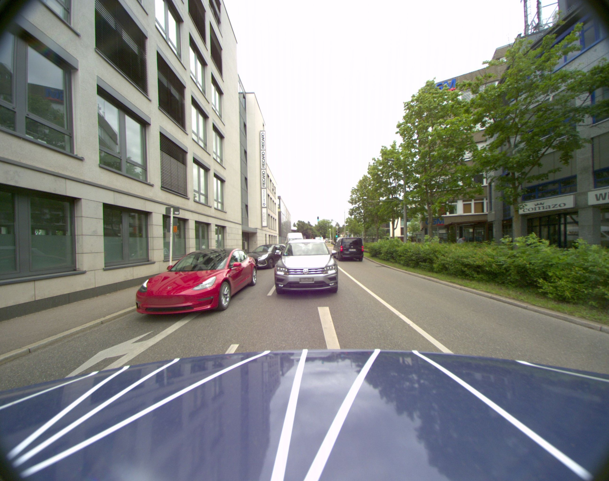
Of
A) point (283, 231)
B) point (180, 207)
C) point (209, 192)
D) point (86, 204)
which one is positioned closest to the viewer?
point (86, 204)

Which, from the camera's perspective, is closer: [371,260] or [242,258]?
[242,258]

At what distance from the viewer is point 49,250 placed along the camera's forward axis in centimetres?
528

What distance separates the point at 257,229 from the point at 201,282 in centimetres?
2223

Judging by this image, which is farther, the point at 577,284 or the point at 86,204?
the point at 86,204

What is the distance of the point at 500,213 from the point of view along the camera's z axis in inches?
744

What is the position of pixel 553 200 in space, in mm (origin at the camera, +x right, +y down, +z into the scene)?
(15237, -2620, 13156)

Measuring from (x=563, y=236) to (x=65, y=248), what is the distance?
26.1 m

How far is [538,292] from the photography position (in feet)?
17.2

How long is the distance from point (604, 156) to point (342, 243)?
14121 mm

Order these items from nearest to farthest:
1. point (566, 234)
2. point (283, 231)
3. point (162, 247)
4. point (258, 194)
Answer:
point (162, 247) → point (566, 234) → point (258, 194) → point (283, 231)

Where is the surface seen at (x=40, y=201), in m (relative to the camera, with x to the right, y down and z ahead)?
(-6.33, -0.99, 5.10)

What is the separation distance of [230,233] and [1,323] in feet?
43.7

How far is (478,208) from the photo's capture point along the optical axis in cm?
2577

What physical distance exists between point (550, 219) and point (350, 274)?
20922 millimetres

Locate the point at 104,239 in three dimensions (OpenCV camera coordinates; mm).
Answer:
(-6378, -92, 6788)

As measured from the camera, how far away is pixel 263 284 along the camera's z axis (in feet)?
28.7

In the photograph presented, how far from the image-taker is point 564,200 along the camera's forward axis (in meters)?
12.5

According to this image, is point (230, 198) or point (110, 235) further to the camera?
point (230, 198)

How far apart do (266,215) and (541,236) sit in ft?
94.7

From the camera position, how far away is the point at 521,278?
575 cm

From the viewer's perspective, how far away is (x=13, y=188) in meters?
4.49

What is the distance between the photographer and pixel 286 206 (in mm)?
66903
